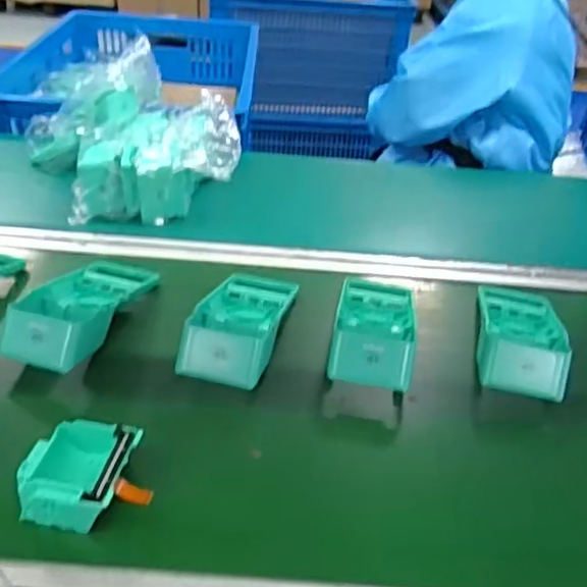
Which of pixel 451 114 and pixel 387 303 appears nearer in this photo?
pixel 387 303

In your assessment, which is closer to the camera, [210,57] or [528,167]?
[528,167]

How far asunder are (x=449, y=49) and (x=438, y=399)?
784 mm

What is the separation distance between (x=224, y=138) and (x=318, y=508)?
548 millimetres

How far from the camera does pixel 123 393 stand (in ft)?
1.942

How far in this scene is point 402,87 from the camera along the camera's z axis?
4.004ft

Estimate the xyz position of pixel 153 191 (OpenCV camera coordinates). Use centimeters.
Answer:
(-18.5, -13.5, 82.8)

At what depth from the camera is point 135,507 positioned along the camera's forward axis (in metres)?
0.497

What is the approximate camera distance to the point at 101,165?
0.803 metres

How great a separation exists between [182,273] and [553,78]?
2.820ft

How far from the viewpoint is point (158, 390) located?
59.6cm

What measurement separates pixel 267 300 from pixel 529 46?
0.804m

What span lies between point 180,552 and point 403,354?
264 mm

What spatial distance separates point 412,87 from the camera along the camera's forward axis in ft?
3.942

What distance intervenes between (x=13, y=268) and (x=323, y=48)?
1.758m

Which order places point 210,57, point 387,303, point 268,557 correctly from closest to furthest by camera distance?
point 268,557 → point 387,303 → point 210,57

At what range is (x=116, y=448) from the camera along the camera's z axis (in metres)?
0.487

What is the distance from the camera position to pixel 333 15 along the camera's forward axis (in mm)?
2159

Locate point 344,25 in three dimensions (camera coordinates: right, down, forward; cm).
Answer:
(17.9, -93.0, 218.0)

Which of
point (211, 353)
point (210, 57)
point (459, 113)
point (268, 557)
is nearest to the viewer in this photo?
point (268, 557)

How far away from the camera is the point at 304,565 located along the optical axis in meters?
0.530

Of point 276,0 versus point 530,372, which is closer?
point 530,372

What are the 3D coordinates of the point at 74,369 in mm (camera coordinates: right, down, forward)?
(-213, 74, 611)
